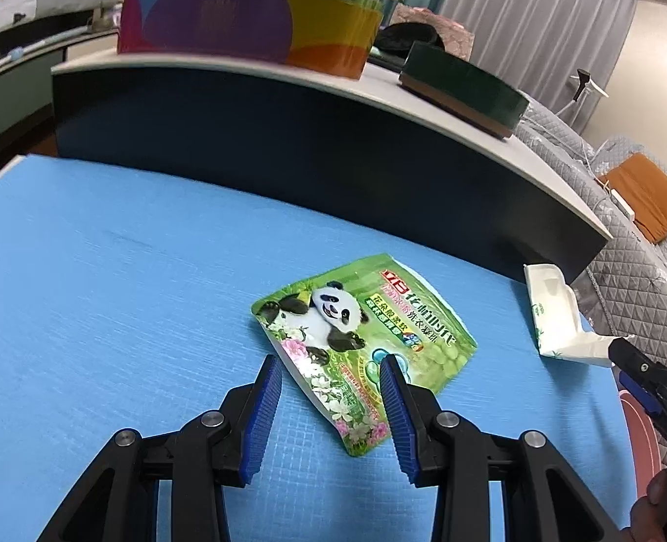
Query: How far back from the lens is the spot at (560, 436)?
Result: 15.1 centimeters
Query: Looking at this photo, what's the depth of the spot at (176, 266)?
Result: 16.2 centimeters
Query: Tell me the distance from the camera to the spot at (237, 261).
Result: 17.8 centimeters
